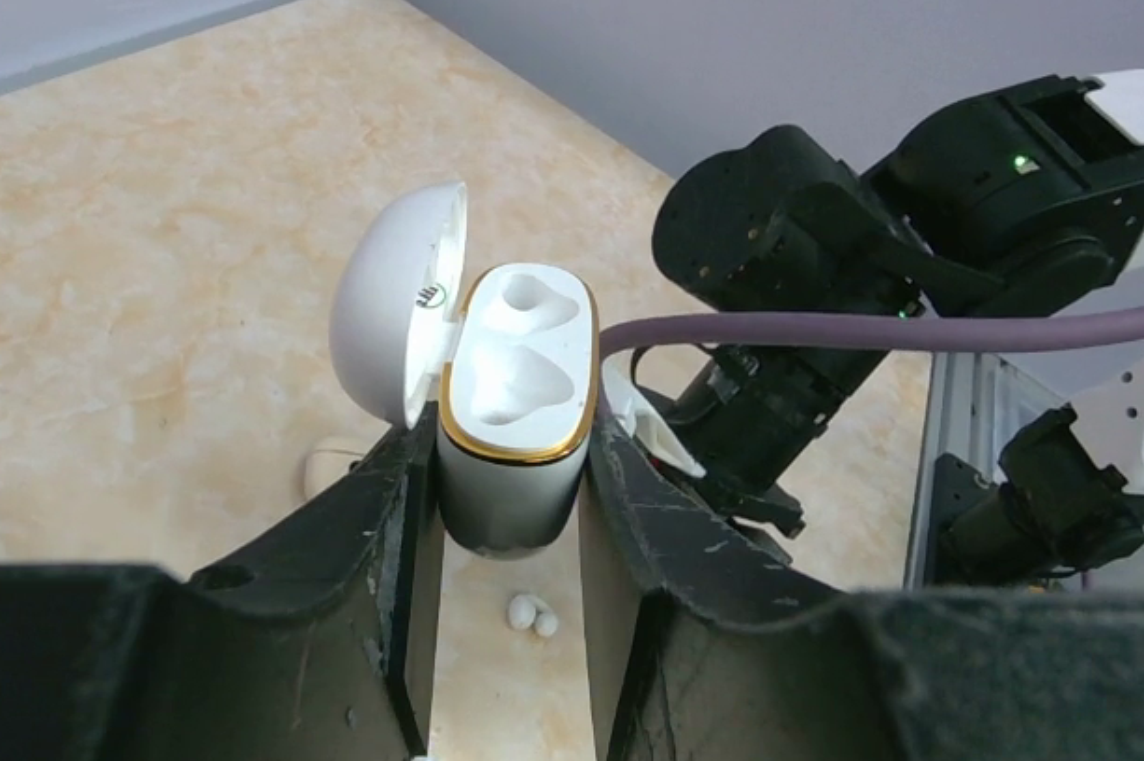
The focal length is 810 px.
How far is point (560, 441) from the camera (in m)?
0.111
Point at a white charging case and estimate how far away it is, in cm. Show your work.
Position in the image: (491, 351)
Edges: (377, 217), (576, 488)
Size in pixels = sqrt((576 - 377)^2 + (488 - 217)^2) = 336 px
Physical size ≈ 5.2 cm
Distance = focal length * physical size / size in pixels = 810 * 5.2 / 336 = 12.5 cm
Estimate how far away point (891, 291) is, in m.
0.311
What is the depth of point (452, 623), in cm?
42.2
